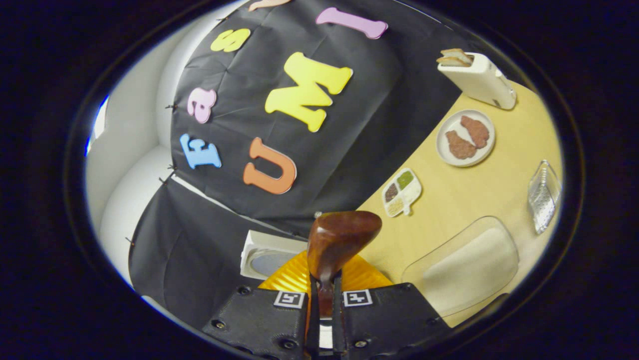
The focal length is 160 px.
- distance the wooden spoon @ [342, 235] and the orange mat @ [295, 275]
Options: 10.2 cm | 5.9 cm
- 5.9 cm
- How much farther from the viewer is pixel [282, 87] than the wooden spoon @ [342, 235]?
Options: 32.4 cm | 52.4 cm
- 52.4 cm
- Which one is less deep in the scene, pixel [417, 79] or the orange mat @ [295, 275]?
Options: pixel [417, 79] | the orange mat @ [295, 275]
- the orange mat @ [295, 275]
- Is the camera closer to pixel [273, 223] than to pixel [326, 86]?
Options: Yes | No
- No
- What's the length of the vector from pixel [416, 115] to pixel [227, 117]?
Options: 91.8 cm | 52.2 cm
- 91.8 cm
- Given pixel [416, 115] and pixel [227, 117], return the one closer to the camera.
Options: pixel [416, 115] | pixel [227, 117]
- pixel [416, 115]
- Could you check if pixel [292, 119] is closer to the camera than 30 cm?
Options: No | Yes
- No
